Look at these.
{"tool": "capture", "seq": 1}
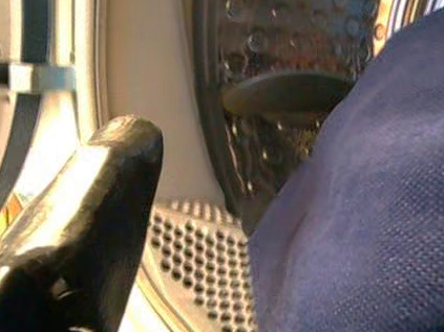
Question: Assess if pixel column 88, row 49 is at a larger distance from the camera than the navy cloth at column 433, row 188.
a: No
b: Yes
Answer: b

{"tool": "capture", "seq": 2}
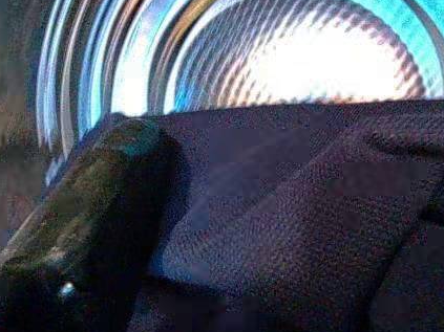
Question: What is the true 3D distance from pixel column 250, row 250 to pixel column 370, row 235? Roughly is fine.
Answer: 2 cm.

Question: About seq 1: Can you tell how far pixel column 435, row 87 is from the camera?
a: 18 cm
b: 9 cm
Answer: b

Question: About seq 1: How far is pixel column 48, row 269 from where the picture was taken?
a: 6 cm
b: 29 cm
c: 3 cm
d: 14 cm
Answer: a

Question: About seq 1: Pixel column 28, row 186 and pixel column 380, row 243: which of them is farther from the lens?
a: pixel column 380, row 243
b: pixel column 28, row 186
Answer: b

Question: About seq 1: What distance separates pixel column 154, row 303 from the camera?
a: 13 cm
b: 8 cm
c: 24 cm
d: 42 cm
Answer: c

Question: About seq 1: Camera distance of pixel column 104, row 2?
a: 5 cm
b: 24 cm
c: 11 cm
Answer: b

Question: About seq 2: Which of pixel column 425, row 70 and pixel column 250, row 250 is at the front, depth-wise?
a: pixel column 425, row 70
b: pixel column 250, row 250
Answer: b

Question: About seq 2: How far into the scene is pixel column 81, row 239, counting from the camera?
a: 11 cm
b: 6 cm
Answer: b

